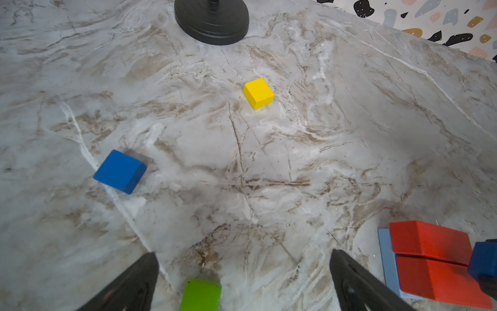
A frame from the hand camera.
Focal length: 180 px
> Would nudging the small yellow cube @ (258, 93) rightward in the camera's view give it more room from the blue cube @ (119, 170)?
yes
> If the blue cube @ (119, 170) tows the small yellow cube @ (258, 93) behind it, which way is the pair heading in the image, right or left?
left
